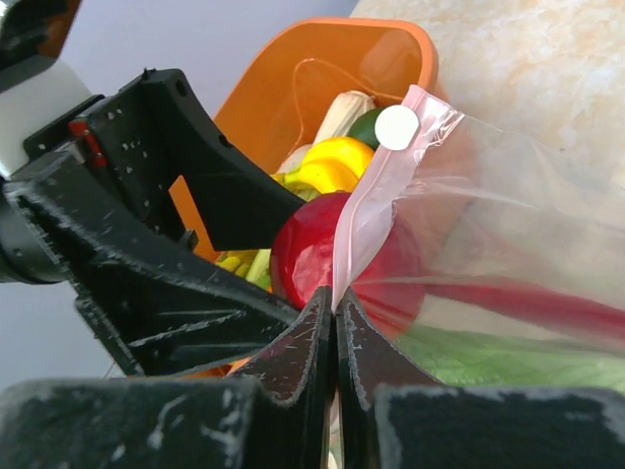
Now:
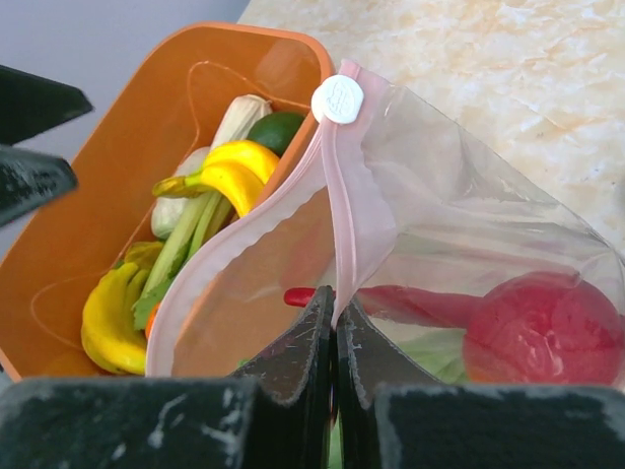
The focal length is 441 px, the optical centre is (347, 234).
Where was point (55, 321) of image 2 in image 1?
hidden
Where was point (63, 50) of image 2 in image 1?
[188, 56]
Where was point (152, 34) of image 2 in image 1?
[267, 36]
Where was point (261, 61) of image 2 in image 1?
[365, 56]
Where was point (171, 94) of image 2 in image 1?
[278, 93]
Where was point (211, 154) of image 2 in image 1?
[311, 152]
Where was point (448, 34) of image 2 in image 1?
[578, 12]
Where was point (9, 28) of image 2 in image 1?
[145, 39]
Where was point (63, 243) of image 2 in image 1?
hidden
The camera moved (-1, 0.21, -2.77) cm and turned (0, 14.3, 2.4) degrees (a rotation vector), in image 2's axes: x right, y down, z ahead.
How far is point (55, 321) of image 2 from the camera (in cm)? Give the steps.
Match in image 1: hidden, so can't triangulate
Depth by eye ≈ 47.0 cm
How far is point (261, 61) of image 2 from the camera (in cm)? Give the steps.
Match in image 1: (365, 56)
Lens distortion: small
Corrected for the turn = (365, 56) rotated by (0, -14.3, -2.4) degrees = (246, 54)
Parallax in x = 246 − 261 = -15 px
Pixels from centre = 246 − 347 = -101 px
Depth = (focal length × move right − pixels from centre × move ahead) / parallax = (441 × (-1) − (-101) × (-2.77)) / (-15) = (-441 − 279.77) / (-15) = -720.77 / (-15) = 48.1 cm
